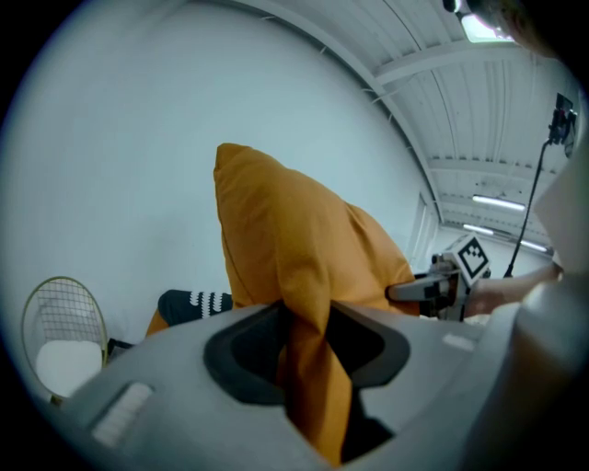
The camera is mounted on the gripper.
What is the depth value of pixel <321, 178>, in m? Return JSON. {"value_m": 1.001}
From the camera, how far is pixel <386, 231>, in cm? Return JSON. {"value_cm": 178.2}
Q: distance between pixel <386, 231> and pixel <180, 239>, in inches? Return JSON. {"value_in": 87.0}
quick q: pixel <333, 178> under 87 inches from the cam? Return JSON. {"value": true}
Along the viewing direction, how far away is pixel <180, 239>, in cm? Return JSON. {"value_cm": 60.7}
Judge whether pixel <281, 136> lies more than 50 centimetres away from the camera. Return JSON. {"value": true}
